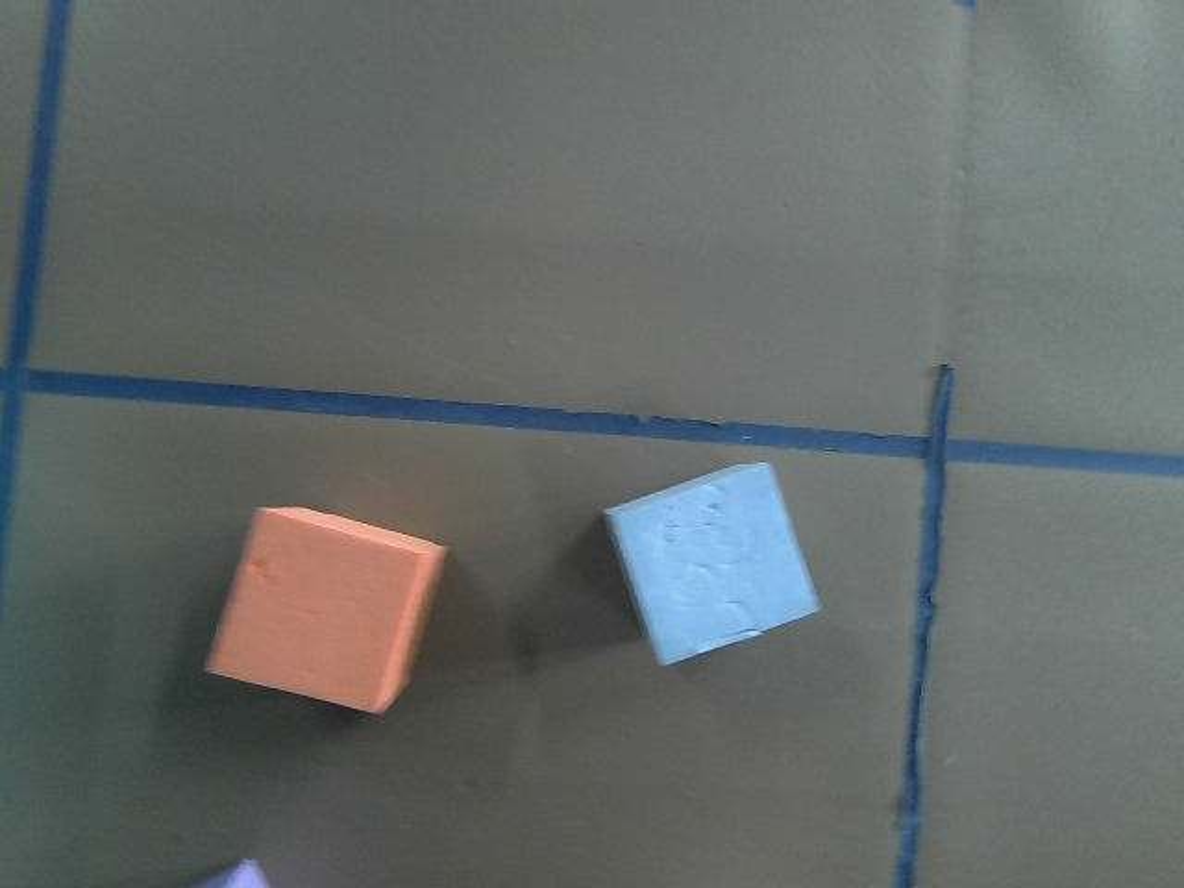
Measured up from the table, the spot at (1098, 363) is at 0 millimeters.
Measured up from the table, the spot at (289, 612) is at 57 millimeters.
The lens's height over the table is 374 millimeters.
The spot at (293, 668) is 58 millimeters above the table.
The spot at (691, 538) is 58 millimeters above the table.
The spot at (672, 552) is 58 millimeters above the table.
